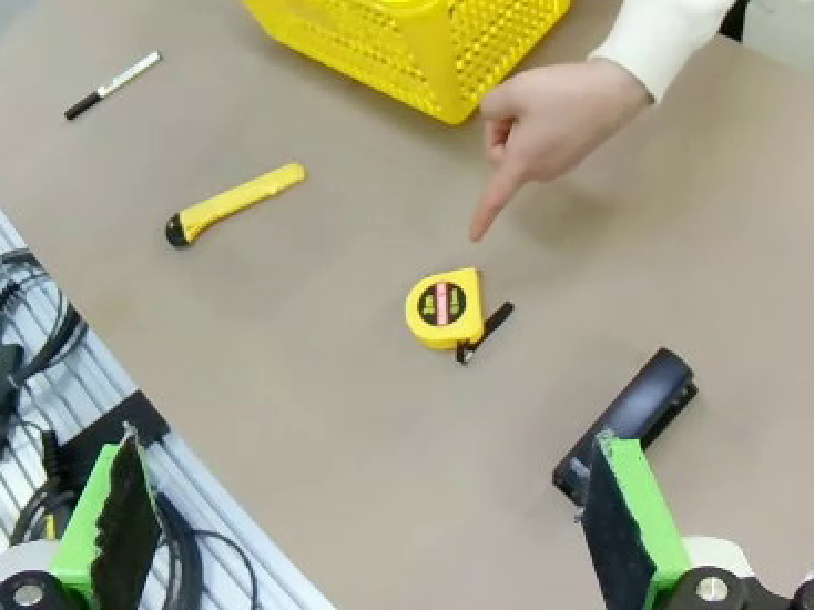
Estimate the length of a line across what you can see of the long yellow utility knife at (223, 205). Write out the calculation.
Actual span ≈ 14.0 cm
Edge pixels: (167, 238), (296, 164)
Apparent span = √((296 − 167)² + (238 − 164)²) = 149 px
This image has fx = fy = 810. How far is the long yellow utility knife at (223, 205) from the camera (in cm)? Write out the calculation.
Depth = focal length × actual span ÷ apparent span = 810 × 14.0 ÷ 149 = 76.1 cm
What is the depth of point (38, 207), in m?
0.851
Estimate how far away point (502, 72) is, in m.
0.721
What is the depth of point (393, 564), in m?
0.526
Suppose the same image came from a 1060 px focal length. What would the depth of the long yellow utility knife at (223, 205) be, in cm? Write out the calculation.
Depth = focal length × actual span ÷ apparent span = 1060 × 14.0 ÷ 149 = 99.6 cm
